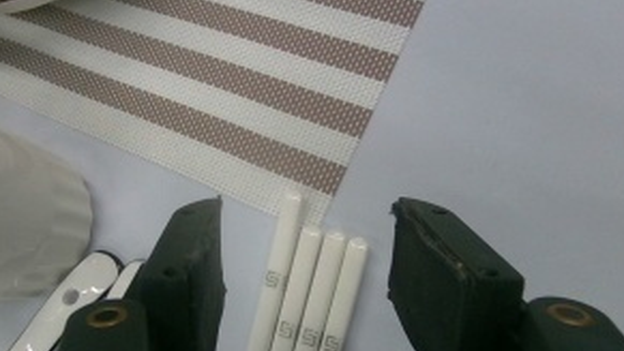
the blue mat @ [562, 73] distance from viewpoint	164 mm
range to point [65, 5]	209 mm
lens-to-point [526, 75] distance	166 mm
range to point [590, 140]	157 mm
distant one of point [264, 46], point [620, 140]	point [264, 46]
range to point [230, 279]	163 mm
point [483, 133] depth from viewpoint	163 mm
